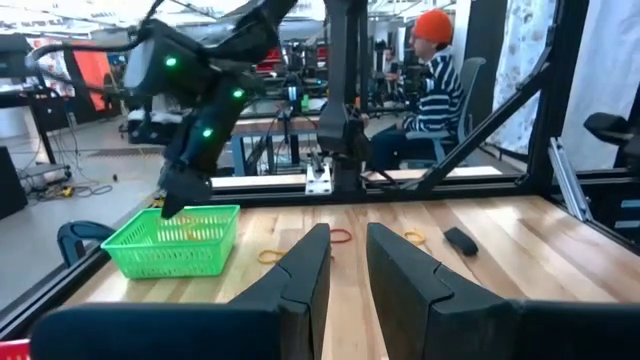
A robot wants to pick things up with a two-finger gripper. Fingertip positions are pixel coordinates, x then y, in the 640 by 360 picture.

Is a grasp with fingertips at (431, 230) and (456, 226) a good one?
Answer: No

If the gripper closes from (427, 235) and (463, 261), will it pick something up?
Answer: No

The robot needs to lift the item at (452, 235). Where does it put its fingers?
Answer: [[436, 241], [482, 243]]

